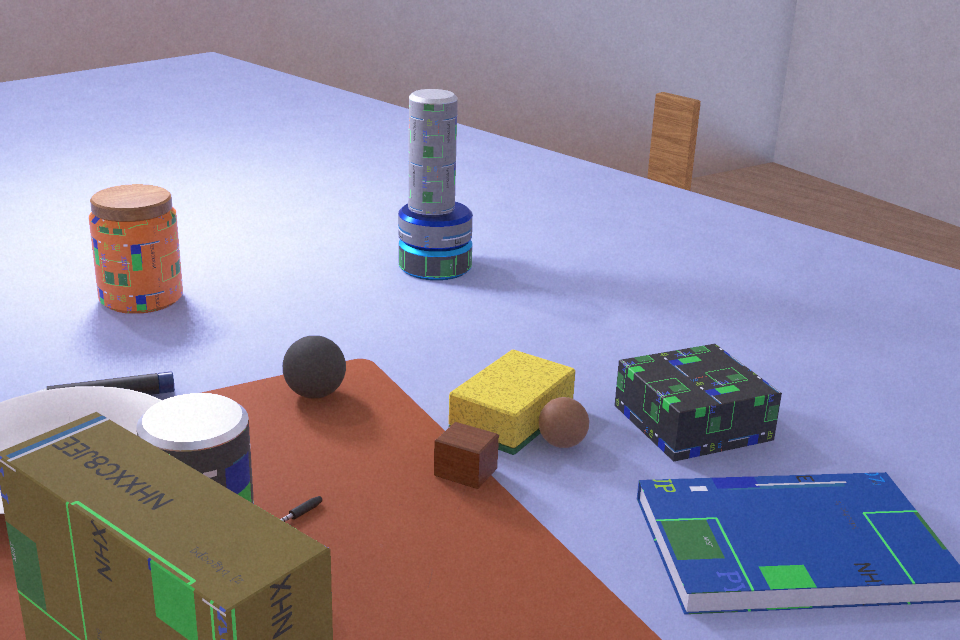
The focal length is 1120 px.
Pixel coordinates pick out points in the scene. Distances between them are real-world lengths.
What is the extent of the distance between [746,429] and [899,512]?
0.490ft

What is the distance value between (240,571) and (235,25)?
3.08 meters

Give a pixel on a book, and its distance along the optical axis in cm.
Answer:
(795, 543), 80.9 cm

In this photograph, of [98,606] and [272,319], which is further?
[272,319]

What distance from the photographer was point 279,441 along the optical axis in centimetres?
94.7

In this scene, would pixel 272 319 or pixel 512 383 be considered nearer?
pixel 512 383

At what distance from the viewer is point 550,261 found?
1.34 m

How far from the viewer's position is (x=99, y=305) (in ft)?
3.88

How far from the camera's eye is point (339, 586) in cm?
77.6

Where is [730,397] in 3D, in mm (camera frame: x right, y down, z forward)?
(210, 65, 944)

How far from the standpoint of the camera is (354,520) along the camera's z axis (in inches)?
33.36

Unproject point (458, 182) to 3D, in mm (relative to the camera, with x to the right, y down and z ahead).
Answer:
(-31, -196, 1601)

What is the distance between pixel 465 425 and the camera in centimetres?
91.3

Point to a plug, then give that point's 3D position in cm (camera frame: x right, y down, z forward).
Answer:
(303, 508), at (-13.3, 14.2, 84.8)

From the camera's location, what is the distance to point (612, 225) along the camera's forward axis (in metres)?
1.46

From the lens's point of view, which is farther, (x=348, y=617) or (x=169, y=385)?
(x=169, y=385)

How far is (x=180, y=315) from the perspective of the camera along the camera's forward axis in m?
1.17

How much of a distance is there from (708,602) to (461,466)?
0.23 meters

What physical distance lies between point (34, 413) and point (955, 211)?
395.6cm
